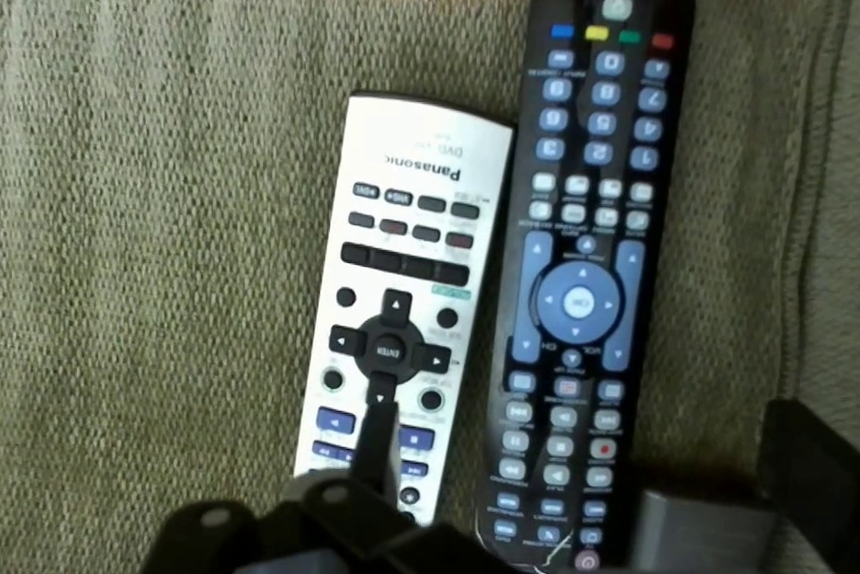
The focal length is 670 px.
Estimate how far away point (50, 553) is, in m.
0.25
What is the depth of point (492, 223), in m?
0.21
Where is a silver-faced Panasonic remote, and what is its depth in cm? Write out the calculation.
Pixel: (426, 150)
Opposite edges: (320, 295), (473, 320)
Size in pixels = sqrt((473 - 320)^2 + (320 - 295)^2) = 155 px
Physical size ≈ 5.0 cm
Depth = focal length * physical size / size in pixels = 670 * 5.0 / 155 = 21.6 cm
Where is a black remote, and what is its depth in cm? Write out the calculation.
Pixel: (605, 44)
Opposite edges: (502, 276), (652, 292)
Size in pixels = sqrt((652 - 502)^2 + (292 - 276)^2) = 151 px
Physical size ≈ 4.7 cm
Depth = focal length * physical size / size in pixels = 670 * 4.7 / 151 = 20.9 cm
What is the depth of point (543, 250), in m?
0.21
